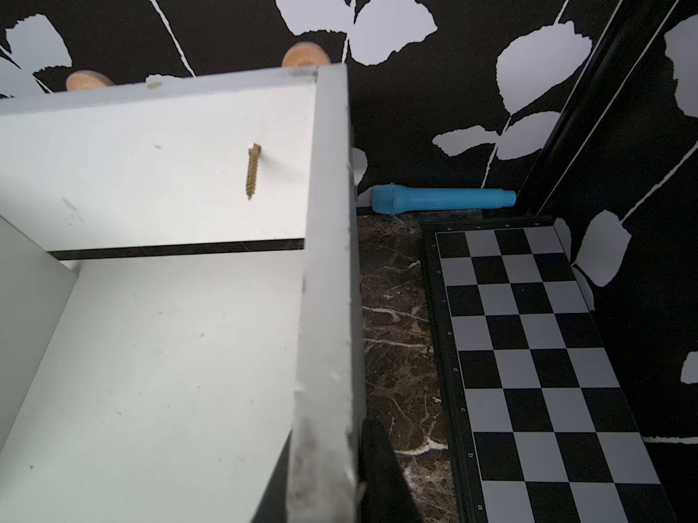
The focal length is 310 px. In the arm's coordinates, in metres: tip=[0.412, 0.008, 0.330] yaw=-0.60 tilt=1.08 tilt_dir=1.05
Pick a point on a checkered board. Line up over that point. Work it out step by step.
Checkered board: at (533, 353)
Where the gripper would land: (348, 434)
Offset right in the image ≈ 0.184 m
Offset up in the image ≈ 0.106 m
Image right, in the arm's axes = (cos(yaw), sin(yaw)) = (cos(-0.60), sin(-0.60)) = (0.825, -0.565)
Image up, in the arm's axes = (-sin(yaw), cos(yaw)) = (0.565, 0.825)
Move = offset right · image right + offset up · image up = 0.184 · (0.825, -0.565) + 0.106 · (0.565, 0.825) = (0.212, -0.017) m
New position = tip + move = (0.412, 0.008) + (0.212, -0.017) = (0.624, -0.009) m
Distance to move = √(0.212² + (-0.017)²) = 0.213 m
Lined up before the move (within 0.02 m)? 0.213 ≥ 0.02, so no
